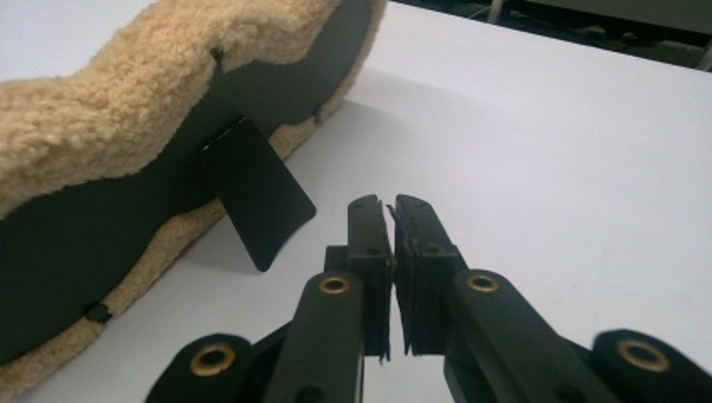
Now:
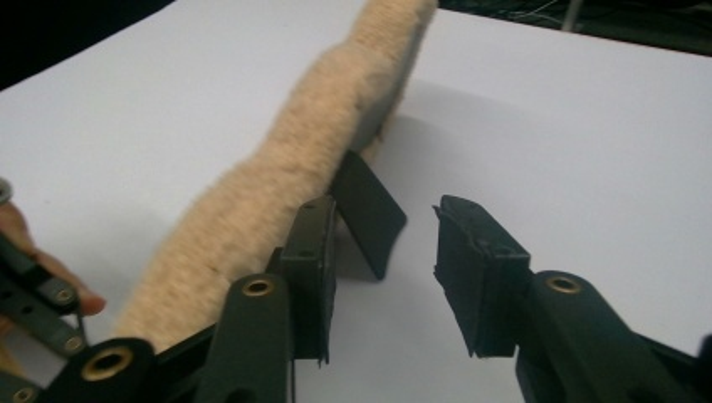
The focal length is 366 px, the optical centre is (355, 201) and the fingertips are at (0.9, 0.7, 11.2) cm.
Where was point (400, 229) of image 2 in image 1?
[305, 221]
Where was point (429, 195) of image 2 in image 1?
[349, 187]
